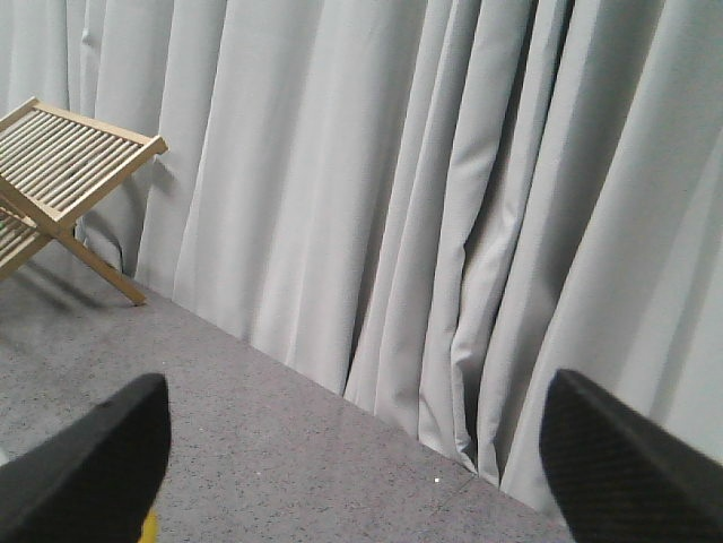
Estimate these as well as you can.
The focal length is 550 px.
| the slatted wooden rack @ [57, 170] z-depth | 88 centimeters |
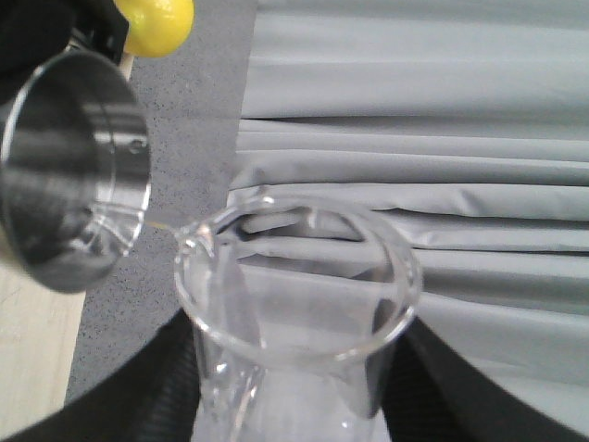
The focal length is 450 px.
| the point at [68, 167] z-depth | 10 centimeters |
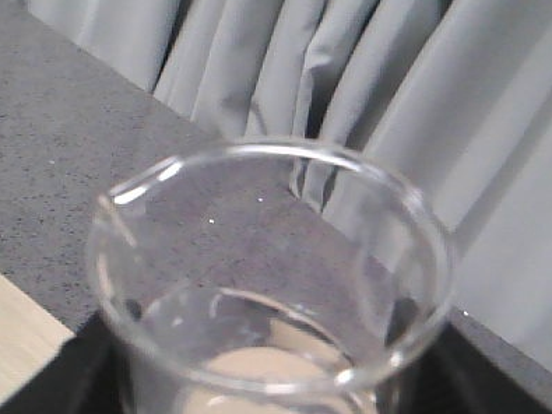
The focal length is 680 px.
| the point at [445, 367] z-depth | 9 centimeters |
